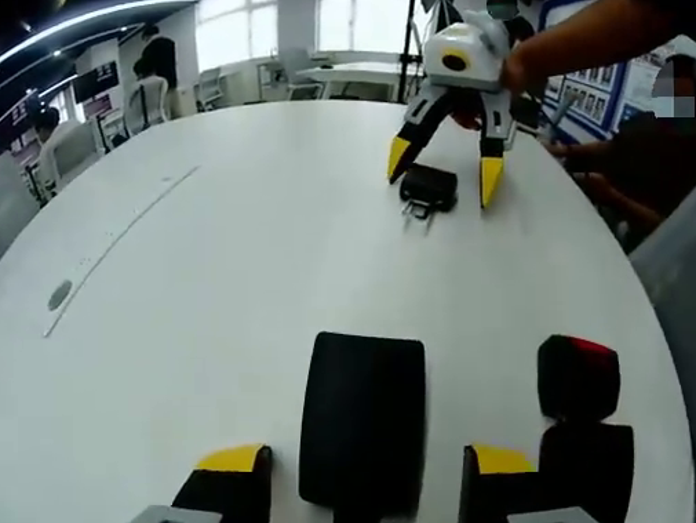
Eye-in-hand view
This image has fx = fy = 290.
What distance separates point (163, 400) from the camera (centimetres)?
12.7
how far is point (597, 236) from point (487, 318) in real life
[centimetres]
22.7
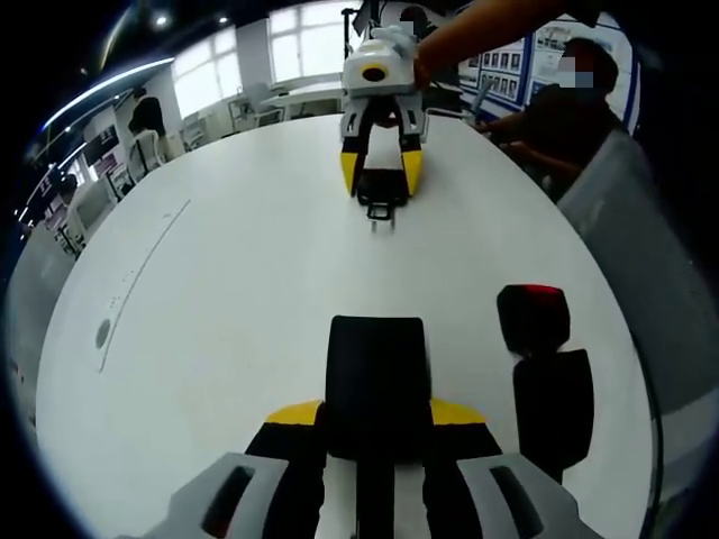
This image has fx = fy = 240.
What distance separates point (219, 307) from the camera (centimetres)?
16.5
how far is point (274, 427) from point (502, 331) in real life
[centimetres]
14.7
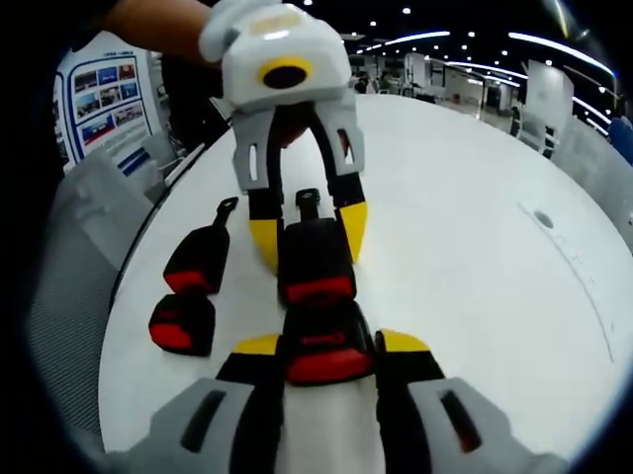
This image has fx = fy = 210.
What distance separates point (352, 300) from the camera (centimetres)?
12.3
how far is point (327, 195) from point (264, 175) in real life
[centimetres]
12.2
